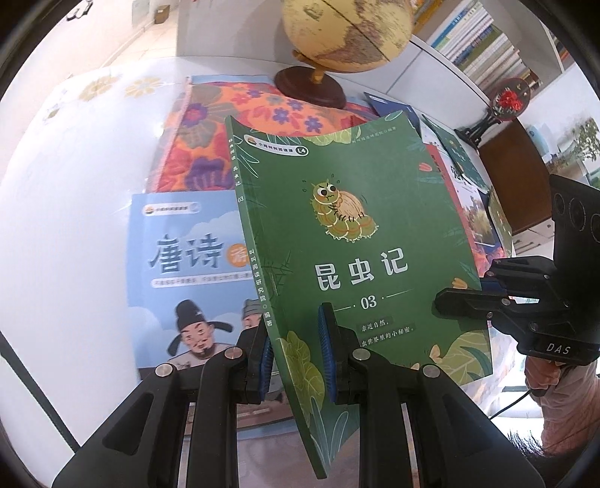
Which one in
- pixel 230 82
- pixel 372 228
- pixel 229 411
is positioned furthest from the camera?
pixel 230 82

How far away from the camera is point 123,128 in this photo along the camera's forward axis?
21.5 cm

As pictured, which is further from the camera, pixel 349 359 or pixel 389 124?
pixel 389 124

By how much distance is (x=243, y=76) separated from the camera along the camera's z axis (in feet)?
1.028

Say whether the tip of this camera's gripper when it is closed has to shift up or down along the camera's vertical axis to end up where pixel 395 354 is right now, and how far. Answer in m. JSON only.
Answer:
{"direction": "down", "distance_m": 0.032}

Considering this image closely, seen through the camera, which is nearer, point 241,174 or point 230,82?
point 241,174

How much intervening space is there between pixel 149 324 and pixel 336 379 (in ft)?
0.508

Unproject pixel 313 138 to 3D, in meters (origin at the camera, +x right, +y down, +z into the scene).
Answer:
(0.013, -0.093, 0.177)

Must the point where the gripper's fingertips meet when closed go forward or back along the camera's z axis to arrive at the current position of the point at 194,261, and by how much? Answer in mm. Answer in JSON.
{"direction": "forward", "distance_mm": 50}

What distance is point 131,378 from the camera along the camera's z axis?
0.468 feet

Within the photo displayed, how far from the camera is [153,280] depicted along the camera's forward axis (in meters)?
0.162

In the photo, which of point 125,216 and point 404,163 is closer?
point 404,163

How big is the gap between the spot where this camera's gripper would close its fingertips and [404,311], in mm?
70

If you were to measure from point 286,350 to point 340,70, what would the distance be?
38.8cm

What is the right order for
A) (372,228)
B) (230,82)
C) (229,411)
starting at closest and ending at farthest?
(229,411)
(372,228)
(230,82)

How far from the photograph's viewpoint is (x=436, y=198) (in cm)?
14.3

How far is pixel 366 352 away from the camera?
78mm

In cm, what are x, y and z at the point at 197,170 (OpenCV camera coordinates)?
(-10.7, -8.5, 22.1)

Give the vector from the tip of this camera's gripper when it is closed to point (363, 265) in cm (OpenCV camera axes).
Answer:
(4.4, -2.5, 1.7)

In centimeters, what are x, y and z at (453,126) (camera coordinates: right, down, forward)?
(52.0, -41.2, 56.3)

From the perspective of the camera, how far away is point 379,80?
0.429m

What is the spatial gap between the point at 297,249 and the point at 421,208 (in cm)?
9.3

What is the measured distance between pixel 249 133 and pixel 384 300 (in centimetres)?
14.9

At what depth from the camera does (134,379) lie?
144 mm

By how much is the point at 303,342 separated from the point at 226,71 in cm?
43.7

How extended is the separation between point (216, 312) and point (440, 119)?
30.91 inches

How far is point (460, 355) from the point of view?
115 millimetres
